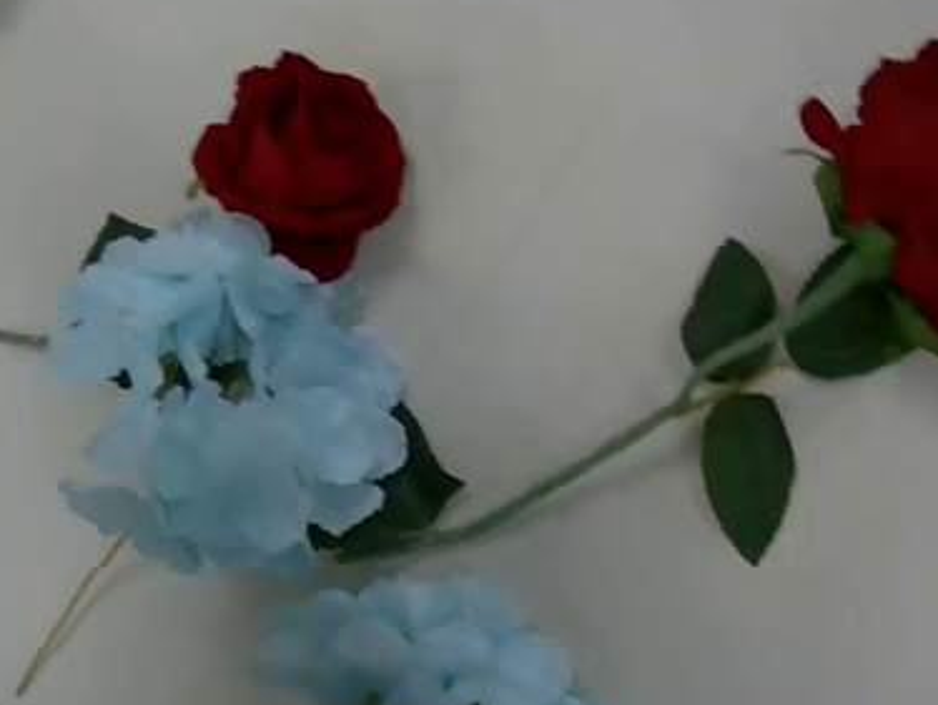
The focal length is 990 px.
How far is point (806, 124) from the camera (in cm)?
31.4
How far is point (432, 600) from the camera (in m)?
0.38
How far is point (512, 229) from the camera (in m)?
0.42
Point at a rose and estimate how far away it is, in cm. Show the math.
Location: (312, 159)
Edge pixels: (237, 101), (385, 218)
Apparent size = √((385 − 237)² + (218 − 101)²) = 189 px
Actual size ≈ 8.0 cm
Distance = focal length × actual size ÷ apparent size = 990 × 8.0 ÷ 189 = 41.9 cm
